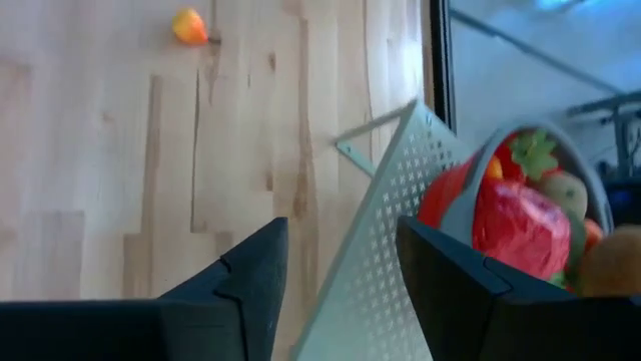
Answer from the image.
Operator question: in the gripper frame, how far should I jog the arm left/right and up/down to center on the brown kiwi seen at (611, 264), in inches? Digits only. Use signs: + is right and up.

(+8.3, -3.6)

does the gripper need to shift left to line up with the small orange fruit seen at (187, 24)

Yes.

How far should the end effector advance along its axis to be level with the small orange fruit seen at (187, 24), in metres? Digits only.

0.254

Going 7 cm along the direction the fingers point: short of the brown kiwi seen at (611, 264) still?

Yes.

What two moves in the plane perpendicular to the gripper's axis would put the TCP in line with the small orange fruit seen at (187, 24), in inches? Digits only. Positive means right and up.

(-5.5, +3.3)

